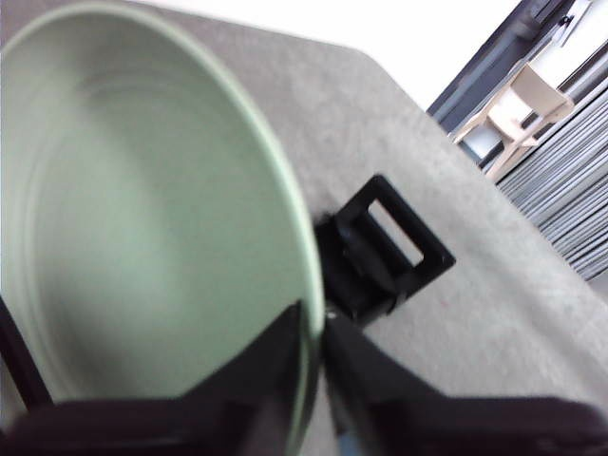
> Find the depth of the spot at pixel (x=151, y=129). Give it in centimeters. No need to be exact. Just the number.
17
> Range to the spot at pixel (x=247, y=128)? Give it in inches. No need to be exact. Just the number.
6
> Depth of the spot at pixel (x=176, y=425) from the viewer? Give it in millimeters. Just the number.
54
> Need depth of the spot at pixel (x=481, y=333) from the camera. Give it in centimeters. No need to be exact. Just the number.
51
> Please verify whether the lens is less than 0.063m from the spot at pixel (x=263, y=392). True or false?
False
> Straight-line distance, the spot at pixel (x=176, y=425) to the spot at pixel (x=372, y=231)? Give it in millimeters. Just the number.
400
